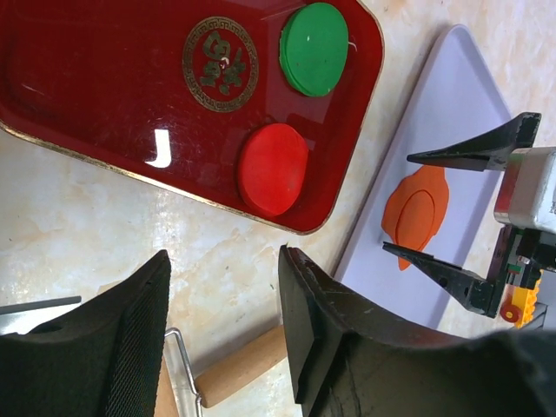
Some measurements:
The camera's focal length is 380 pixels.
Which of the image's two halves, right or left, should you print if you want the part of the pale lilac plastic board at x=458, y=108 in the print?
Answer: right
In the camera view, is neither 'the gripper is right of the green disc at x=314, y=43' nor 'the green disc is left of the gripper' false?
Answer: no
